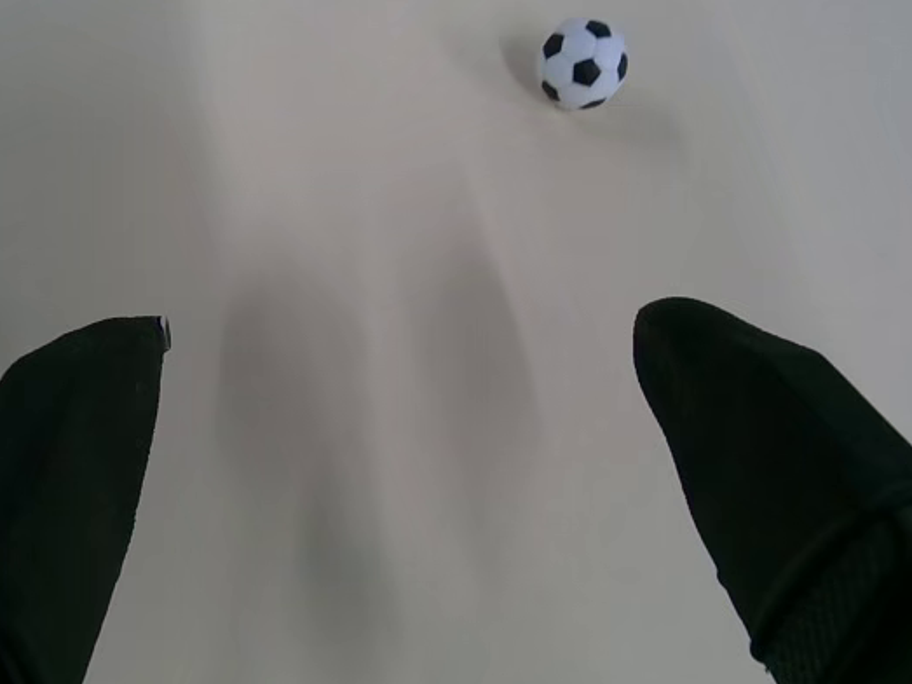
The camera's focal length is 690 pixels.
gripper aperture needed for the soccer ball at [583, 61]? Measure in cm. 2.2 cm.
